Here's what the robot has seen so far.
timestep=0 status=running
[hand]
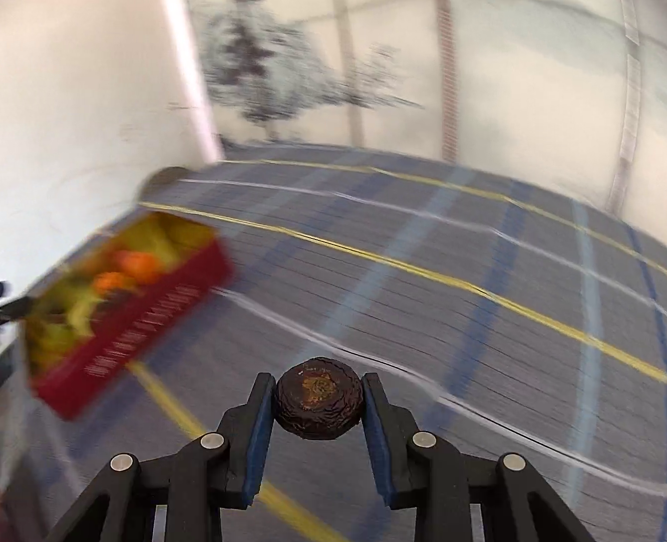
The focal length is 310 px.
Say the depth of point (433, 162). 51.2cm.
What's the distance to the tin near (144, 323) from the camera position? 22.6cm.
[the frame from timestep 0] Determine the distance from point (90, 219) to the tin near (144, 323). 159.2cm.
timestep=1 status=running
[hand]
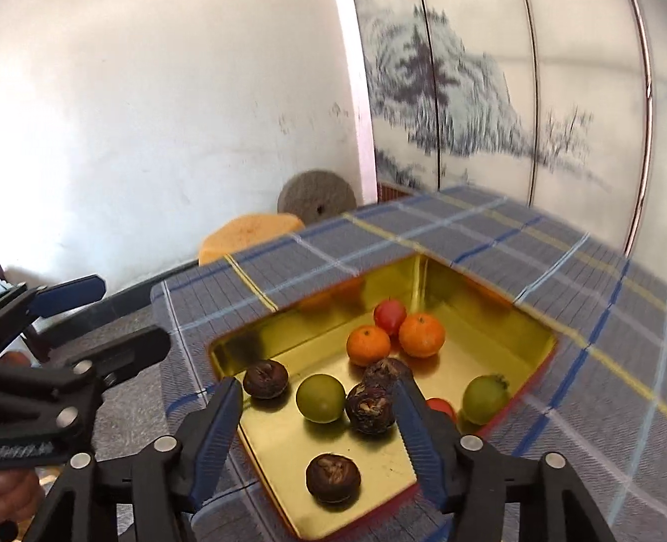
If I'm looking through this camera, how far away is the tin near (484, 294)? 26.0cm.
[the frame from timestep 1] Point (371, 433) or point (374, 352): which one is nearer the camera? Point (371, 433).
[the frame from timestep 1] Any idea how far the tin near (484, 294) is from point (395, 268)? 9.3cm.
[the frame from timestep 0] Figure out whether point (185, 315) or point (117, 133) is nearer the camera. Point (185, 315).
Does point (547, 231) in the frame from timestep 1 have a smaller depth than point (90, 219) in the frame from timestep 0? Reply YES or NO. YES.
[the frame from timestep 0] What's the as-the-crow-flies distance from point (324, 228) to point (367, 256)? 7.6cm.
